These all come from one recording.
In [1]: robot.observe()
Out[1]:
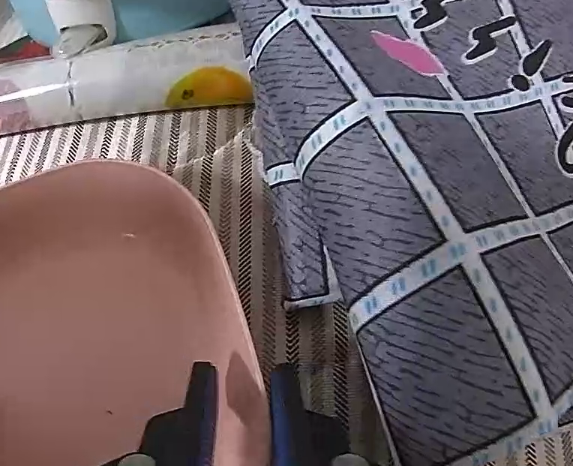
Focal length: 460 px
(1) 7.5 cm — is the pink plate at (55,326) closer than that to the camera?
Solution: no
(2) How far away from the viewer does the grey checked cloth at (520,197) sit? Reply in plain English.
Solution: Roughly 12.1 cm from the viewpoint.
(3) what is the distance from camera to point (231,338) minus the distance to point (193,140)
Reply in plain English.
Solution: Looks like -6.3 cm.
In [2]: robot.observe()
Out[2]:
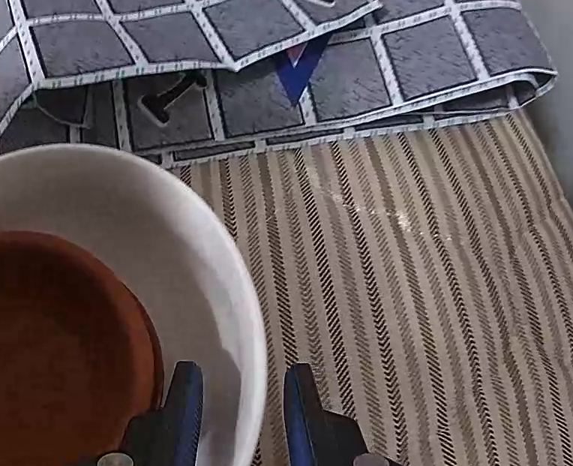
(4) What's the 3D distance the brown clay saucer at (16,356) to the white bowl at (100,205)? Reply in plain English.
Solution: It comes to 4.8 cm.
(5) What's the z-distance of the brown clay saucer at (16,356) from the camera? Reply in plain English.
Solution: I'd say 10.5 cm.
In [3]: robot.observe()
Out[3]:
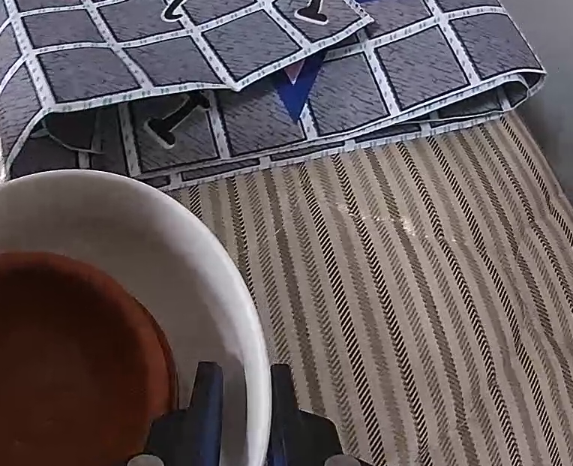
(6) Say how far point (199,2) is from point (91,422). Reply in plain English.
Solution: Just about 19.7 cm.
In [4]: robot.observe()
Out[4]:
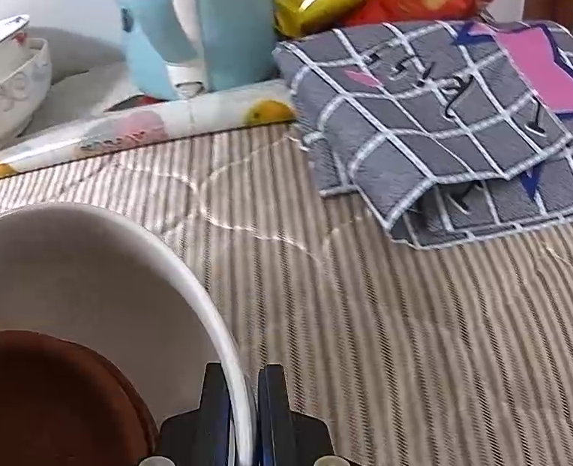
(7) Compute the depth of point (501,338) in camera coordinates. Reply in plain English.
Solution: I'd estimate 23.6 cm.
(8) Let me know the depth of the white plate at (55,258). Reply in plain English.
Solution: 12.6 cm or so.
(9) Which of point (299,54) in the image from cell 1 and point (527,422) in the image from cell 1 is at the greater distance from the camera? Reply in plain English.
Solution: It would be point (299,54) in the image from cell 1.
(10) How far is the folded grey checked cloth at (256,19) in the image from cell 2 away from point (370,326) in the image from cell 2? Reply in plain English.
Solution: It comes to 13.9 cm.
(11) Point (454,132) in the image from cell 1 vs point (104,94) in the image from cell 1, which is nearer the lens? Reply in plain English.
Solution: That would be point (454,132) in the image from cell 1.
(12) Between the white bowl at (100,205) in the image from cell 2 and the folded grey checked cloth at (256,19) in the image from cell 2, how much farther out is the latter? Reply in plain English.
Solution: Roughly 7.1 cm farther from the camera.
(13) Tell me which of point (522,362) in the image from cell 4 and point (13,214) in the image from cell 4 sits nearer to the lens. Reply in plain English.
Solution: Point (13,214) in the image from cell 4 is closest.
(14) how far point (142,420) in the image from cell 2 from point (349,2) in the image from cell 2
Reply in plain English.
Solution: My estimate is 18.9 cm.
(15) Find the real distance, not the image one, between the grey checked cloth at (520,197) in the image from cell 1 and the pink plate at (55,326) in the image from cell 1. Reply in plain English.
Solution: Looks like 15.9 cm.
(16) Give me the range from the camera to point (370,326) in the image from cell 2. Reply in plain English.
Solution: Somewhere near 15.8 cm.
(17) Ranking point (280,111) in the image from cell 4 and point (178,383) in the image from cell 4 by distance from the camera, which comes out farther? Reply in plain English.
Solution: I'd go with point (280,111) in the image from cell 4.
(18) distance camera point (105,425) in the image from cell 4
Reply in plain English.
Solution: 10.5 cm.
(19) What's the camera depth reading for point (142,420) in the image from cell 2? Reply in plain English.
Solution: I'd say 8.6 cm.
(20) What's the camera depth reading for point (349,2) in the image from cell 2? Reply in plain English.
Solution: Somewhere near 19.3 cm.
